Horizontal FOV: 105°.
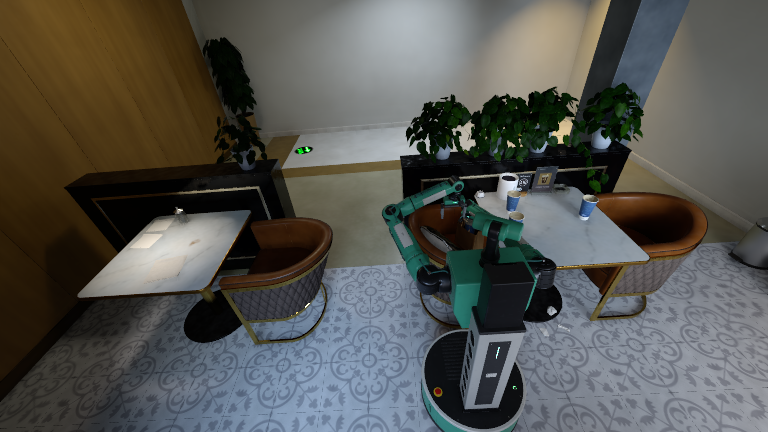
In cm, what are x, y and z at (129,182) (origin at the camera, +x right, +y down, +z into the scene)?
(-199.0, -26.2, 232.2)

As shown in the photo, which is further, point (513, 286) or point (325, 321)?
point (325, 321)

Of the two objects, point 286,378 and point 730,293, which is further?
point 730,293

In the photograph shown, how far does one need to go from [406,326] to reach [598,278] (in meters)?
1.394

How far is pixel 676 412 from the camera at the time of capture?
1.705 meters

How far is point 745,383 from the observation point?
5.897 ft

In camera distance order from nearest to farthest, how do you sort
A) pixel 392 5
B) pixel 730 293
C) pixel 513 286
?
pixel 513 286 → pixel 730 293 → pixel 392 5

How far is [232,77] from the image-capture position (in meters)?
4.679

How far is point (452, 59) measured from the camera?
509.8 centimetres

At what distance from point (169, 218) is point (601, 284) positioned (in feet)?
10.626

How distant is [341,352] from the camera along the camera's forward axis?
2.144m

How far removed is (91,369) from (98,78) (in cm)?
266.5

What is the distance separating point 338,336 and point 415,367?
2.019 feet

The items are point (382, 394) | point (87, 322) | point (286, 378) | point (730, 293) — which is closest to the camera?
point (382, 394)

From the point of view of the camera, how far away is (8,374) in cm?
208.9

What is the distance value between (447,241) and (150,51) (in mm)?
4234

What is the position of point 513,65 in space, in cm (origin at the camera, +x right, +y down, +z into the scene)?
(225.6, -262.2, 517.3)

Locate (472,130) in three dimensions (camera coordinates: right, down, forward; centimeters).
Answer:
(63.6, -61.5, 213.5)

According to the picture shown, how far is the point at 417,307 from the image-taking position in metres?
2.406

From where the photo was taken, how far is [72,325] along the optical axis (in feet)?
8.243

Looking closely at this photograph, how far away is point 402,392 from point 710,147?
154.72 inches

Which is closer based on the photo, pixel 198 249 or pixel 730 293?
pixel 198 249

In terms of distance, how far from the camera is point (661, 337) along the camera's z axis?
206.2 cm
